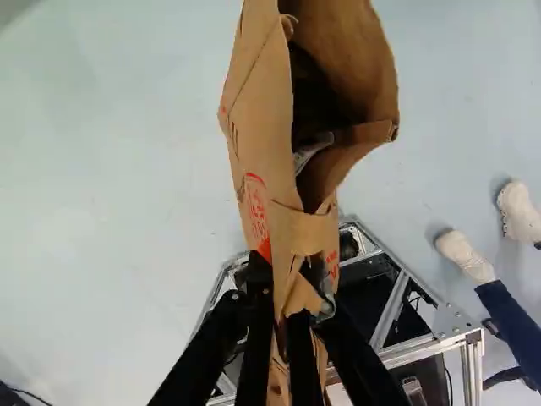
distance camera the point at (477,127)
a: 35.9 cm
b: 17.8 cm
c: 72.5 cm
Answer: c
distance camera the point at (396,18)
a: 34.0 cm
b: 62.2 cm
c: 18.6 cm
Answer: b
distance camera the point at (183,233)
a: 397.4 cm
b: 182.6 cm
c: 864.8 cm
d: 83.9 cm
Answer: d
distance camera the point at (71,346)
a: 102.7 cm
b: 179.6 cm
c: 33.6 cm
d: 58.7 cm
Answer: a
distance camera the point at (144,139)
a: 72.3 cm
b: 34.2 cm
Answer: a
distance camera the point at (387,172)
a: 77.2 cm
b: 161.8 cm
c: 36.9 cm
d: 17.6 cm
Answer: a
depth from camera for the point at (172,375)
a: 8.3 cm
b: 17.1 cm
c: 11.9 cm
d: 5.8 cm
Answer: a
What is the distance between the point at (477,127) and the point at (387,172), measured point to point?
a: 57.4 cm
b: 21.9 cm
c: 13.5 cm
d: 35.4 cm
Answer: d
